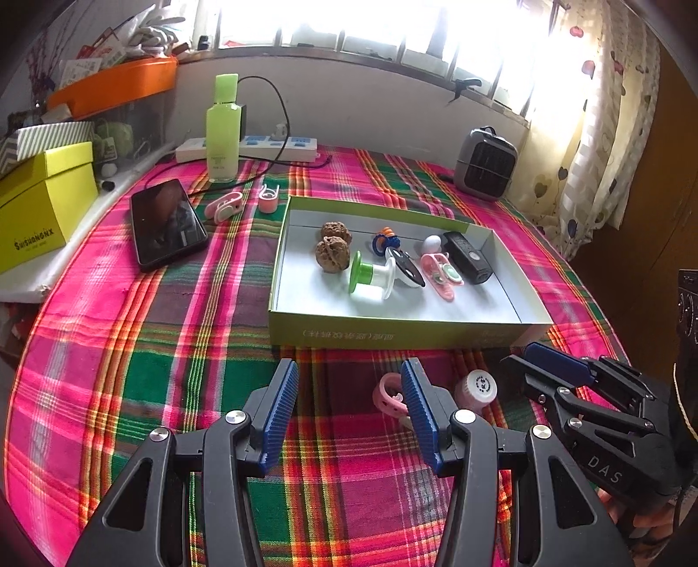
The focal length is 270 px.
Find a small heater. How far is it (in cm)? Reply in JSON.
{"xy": [485, 164], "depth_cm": 41.2}
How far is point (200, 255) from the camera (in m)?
0.221
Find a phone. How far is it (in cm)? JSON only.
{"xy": [168, 231], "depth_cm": 21.9}
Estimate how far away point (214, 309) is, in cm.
18.5
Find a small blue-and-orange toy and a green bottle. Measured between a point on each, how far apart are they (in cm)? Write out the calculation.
Small blue-and-orange toy: at (386, 239), depth ≈ 24.9 cm
Green bottle: at (224, 115), depth ≈ 25.5 cm
Difference in the image plane ≈ 26.0 cm
Depth difference = 25.5 - 24.9 = 0.6 cm
Total distance = √(difference in the image plane² + depth difference²) = √(26.0² + 0.6²) = 26.0 cm
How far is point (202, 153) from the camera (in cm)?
36.3
